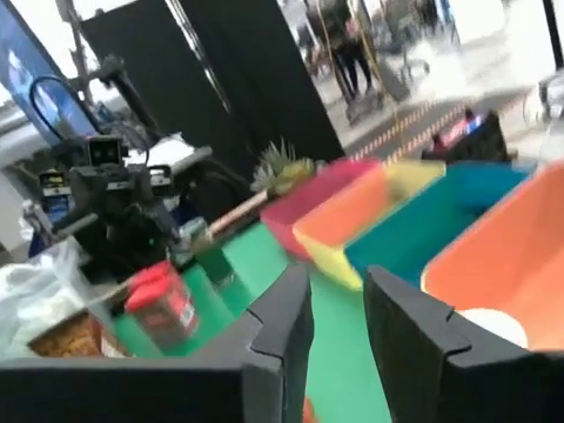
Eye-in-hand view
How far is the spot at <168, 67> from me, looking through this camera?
about 6.1ft
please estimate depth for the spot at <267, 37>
about 6.5ft
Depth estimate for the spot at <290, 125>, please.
about 7.0ft
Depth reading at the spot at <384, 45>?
about 14.8ft
